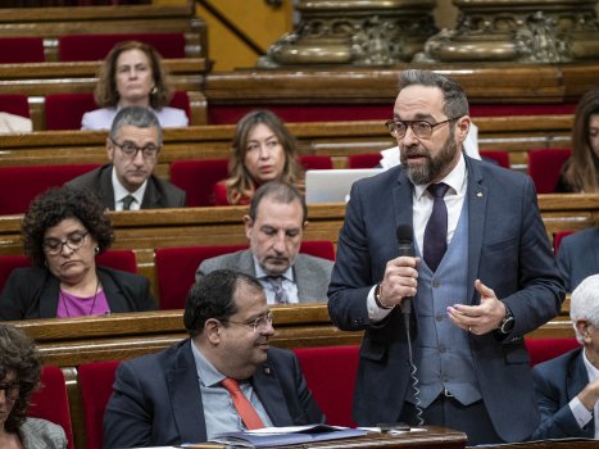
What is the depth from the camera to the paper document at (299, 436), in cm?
465.2
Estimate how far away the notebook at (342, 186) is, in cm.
914.1
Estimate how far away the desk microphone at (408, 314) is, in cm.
543.7
